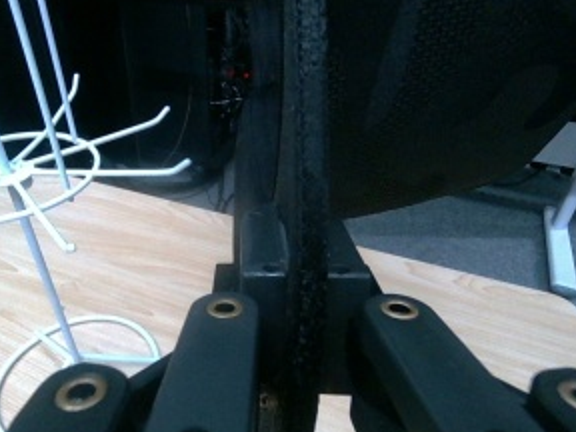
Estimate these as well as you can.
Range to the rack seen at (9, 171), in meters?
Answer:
Maybe 0.228 meters.
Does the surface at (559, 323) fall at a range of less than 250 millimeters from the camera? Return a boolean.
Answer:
false
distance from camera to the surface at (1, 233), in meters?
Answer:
Around 0.506 meters.
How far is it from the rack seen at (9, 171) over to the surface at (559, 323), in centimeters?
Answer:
Just about 49.0 centimeters.
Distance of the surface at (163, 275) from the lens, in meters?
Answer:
I'd say 0.464 meters.
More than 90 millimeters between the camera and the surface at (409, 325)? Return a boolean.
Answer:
false
